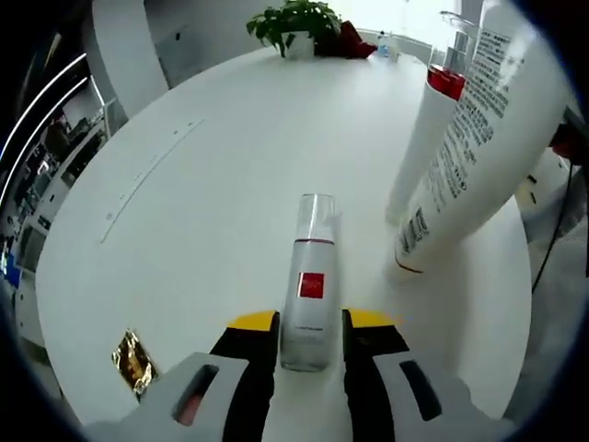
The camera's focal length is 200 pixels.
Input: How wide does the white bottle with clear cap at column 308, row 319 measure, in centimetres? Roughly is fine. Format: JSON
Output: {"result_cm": 3}
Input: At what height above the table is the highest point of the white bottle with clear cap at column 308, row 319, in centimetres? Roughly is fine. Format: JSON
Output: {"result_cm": 3}
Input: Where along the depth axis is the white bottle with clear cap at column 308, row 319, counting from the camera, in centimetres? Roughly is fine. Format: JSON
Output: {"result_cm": 10}
